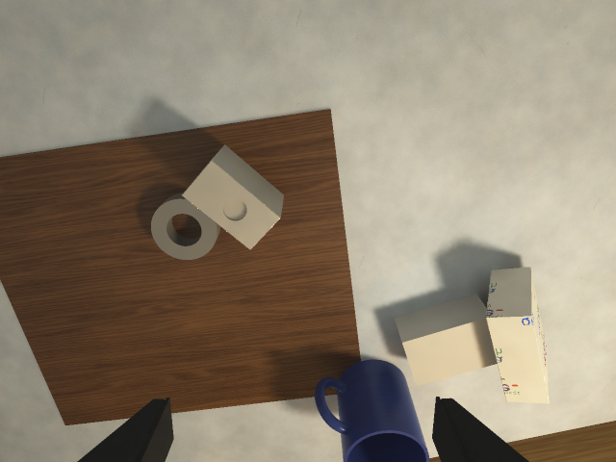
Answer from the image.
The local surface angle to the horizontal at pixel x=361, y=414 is 90°.
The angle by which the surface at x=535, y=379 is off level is 24°.
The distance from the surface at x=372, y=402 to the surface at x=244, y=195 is 0.234 m.
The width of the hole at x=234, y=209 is 0.019 m.
